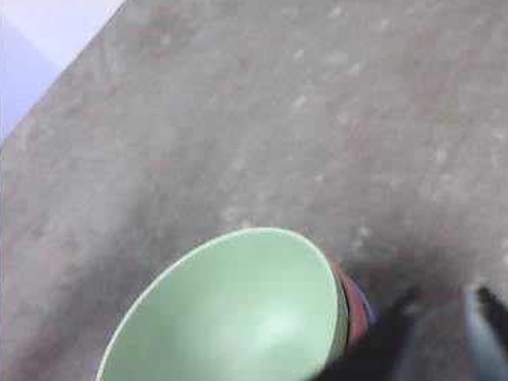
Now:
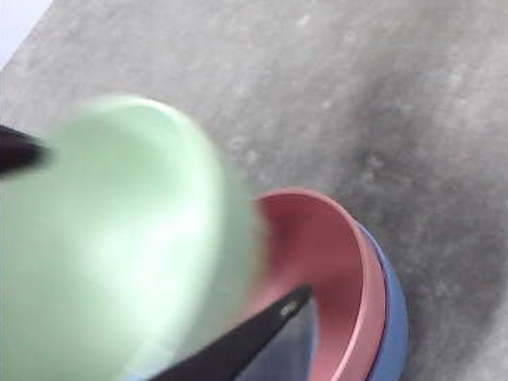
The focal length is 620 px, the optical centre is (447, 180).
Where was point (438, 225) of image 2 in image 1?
[423, 292]
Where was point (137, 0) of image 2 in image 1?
[139, 80]
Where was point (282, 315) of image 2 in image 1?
on the gripper
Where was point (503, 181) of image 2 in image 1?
[484, 250]
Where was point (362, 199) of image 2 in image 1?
[351, 265]
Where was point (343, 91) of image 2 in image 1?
[335, 166]
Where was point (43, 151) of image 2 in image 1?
moved
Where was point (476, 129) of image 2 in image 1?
[460, 202]
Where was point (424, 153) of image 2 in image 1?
[411, 224]
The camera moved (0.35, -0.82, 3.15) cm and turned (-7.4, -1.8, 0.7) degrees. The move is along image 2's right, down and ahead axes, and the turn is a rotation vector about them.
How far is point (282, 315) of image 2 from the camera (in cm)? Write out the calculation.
In image 1: it moves with the camera, so can't triangulate
Estimated depth ~ 11.1 cm
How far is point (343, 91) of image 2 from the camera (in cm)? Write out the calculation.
In image 1: (335, 166)
Lens distortion: small
Corrected for the turn = (335, 166) rotated by (7.4, 1.8, -0.7) degrees = (353, 87)
Disparity in x = 353 - 343 = 10 px
Pixels from centre = 353 - 447 = -94 px
Depth = (focal length * move right - pixels from centre * move ahead) / disparity = (620 * 0.35 - (-94) * 3.15) / 10 = (217 - (-296.1)) / 10 = 513.1 / 10 = 51.3 cm
